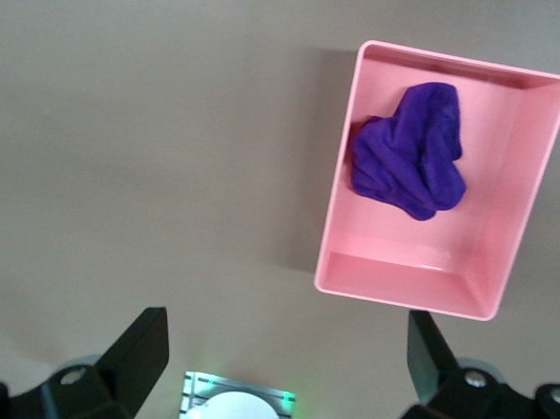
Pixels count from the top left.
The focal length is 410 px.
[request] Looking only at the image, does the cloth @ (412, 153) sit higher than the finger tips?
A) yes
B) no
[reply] A
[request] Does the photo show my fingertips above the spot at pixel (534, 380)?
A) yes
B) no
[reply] A
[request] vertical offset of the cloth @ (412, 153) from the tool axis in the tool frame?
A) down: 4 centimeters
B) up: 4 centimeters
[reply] B
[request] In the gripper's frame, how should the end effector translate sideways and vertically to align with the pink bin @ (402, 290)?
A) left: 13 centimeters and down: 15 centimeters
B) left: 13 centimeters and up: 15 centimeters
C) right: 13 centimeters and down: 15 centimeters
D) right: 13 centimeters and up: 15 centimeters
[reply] C
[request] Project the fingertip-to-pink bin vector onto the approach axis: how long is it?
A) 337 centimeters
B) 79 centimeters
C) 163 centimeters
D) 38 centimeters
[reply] D
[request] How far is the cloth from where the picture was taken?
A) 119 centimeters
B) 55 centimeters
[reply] B
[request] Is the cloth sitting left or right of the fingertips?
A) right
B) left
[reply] A
